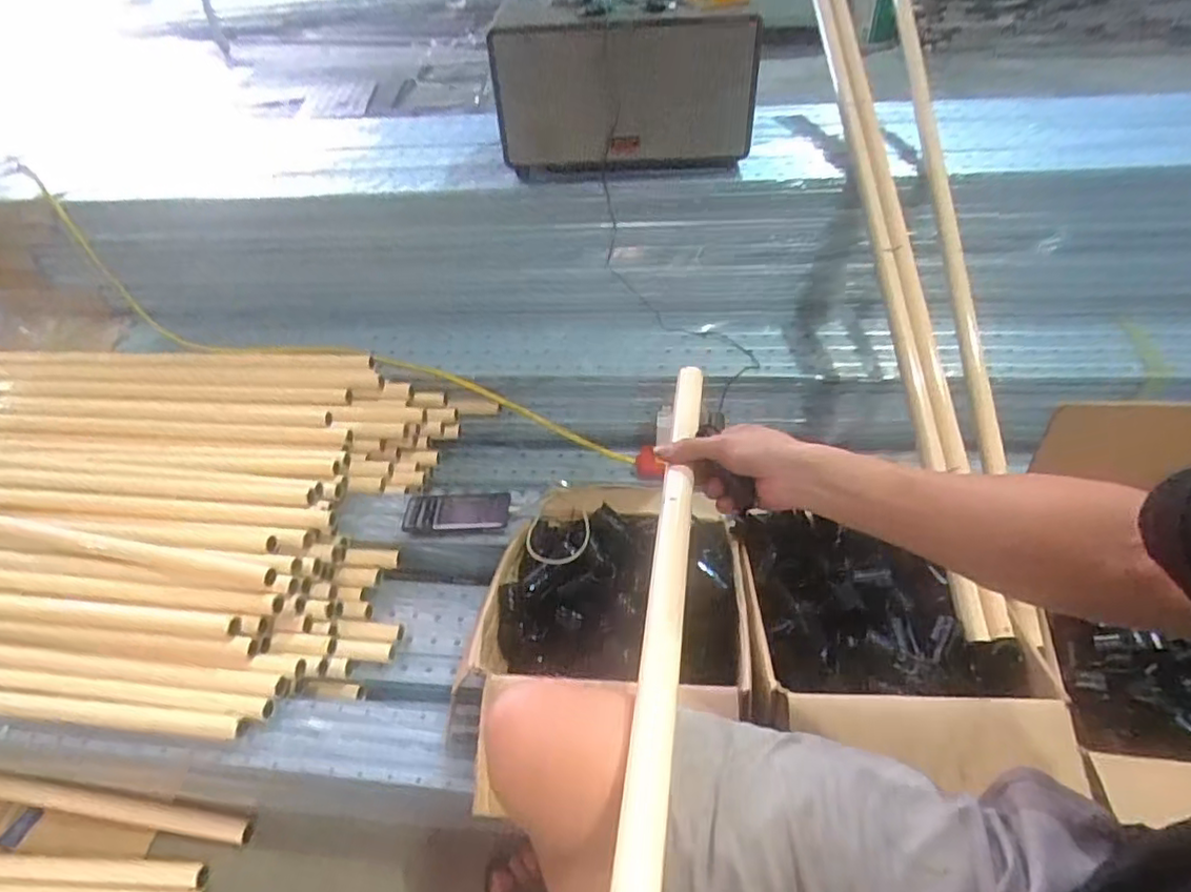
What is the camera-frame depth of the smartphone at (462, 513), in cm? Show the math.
Opposite edges: (403, 515), (509, 512)
Physical size across the line of sight ≈ 16.2 cm
Size in pixels = √((509 − 403)² + (515 − 512)²) = 106 px
Focal length ≈ 670 px
Distance = focal length × physical size ÷ size in pixels = 670 × 16.2 ÷ 106 = 102.4 cm
